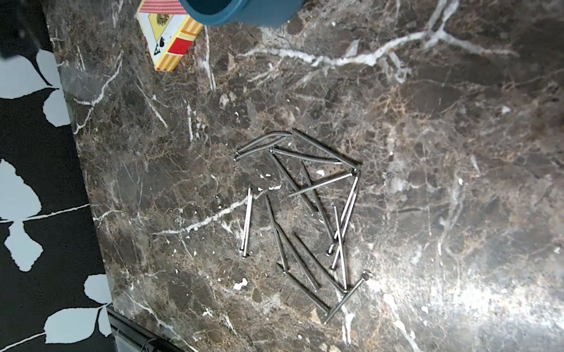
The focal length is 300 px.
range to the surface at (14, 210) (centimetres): 65.6
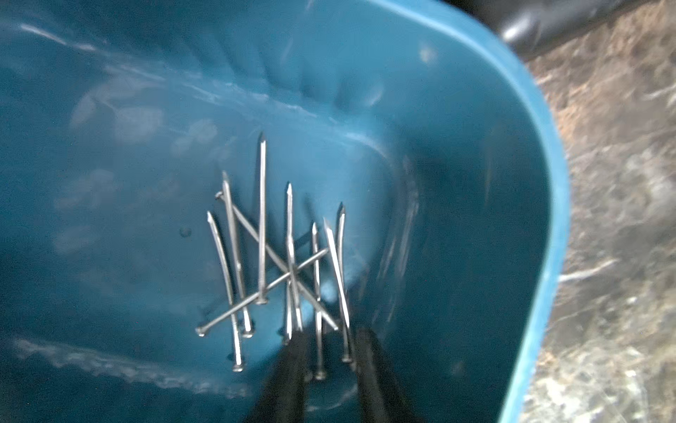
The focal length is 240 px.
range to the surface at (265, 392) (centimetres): 6.4
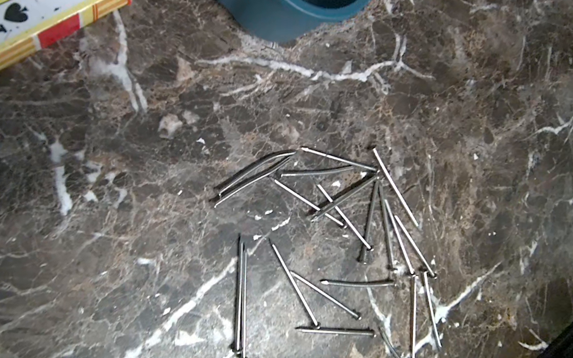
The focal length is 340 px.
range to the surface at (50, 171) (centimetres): 18.2
